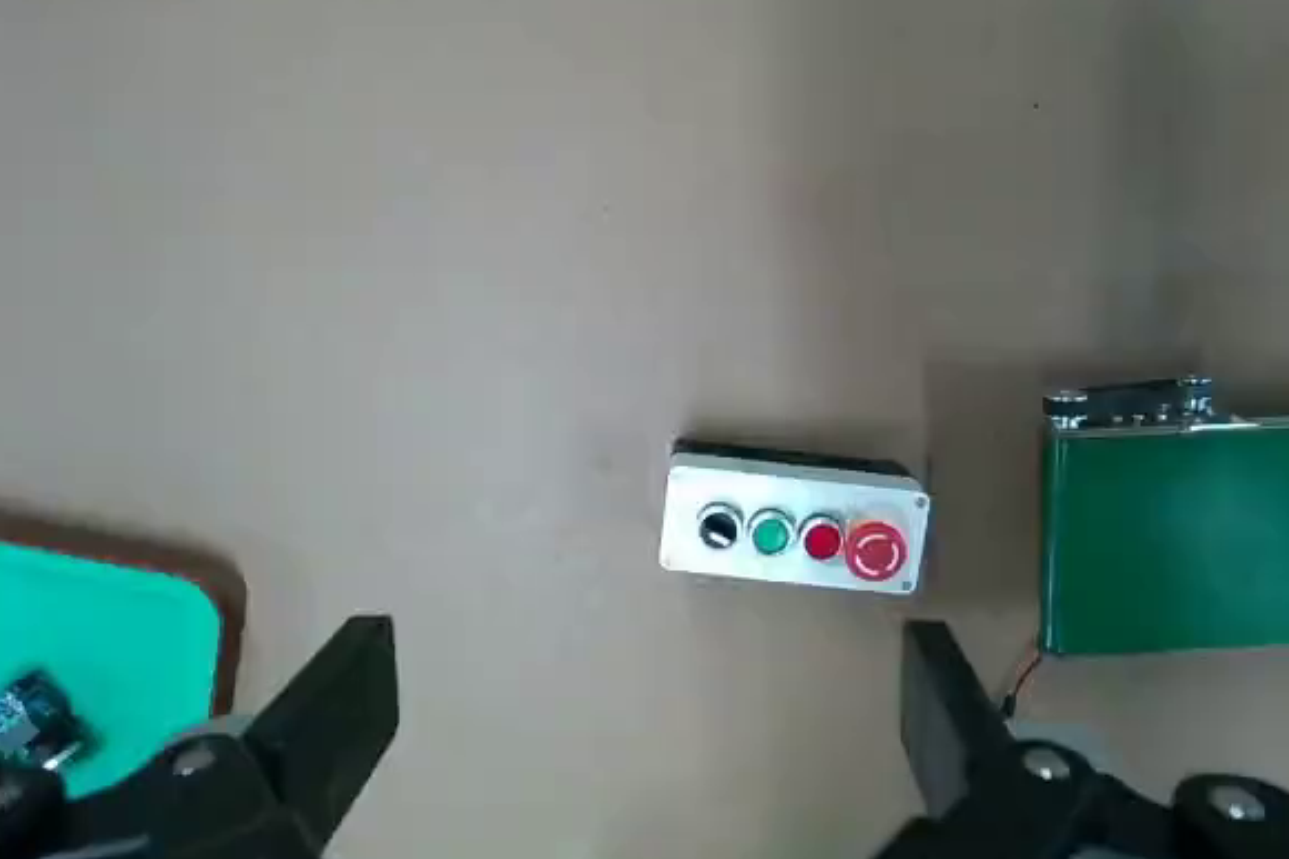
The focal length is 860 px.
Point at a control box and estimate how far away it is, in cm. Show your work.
Position in the image: (753, 513)
Edge pixels: (667, 504), (927, 532)
Size in the image = sqrt((927 - 667)^2 + (532 - 504)^2) = 262 px
True size ≈ 17.0 cm
Depth = focal length * true size / size in the image = 860 * 17.0 / 262 = 55.8 cm
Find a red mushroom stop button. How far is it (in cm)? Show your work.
Position in the image: (877, 551)
Edge pixels: (846, 550), (906, 550)
Size in the image = 906 - 846 = 60 px
True size ≈ 3.8 cm
Depth = focal length * true size / size in the image = 860 * 3.8 / 60 = 54.5 cm
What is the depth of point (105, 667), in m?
0.634
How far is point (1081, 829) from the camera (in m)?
0.086
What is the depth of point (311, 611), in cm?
63.6
